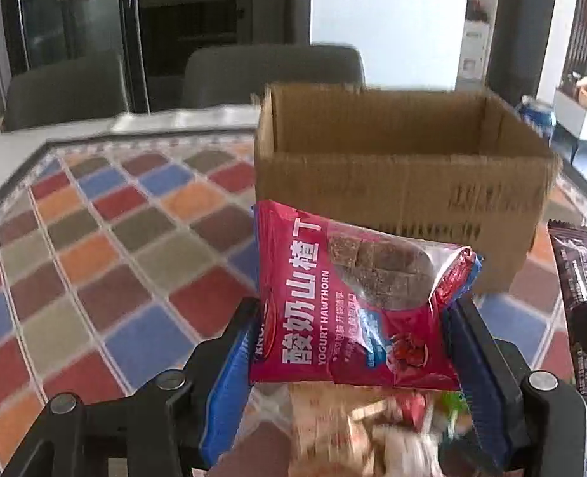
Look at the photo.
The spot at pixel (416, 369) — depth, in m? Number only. 0.106
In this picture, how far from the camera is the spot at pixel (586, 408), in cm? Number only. 5.8
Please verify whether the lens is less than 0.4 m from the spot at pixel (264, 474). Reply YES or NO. YES.
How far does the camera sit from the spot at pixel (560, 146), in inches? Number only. 82.5
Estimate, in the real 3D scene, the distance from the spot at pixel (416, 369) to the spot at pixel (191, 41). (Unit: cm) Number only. 356.7
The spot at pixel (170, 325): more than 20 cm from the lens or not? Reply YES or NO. YES.
